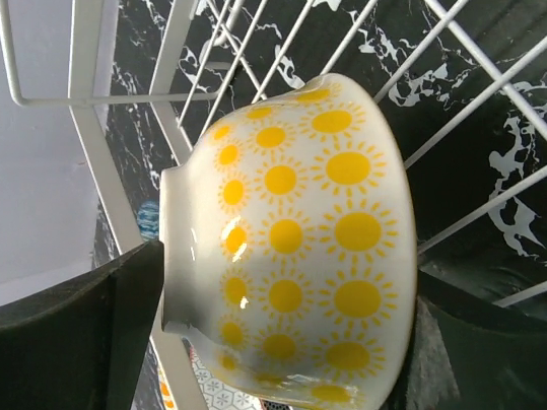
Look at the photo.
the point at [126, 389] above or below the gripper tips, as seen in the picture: below
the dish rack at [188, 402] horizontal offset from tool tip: left: 3.6 centimetres
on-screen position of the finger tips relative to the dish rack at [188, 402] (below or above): above
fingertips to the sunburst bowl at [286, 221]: 5.6 centimetres
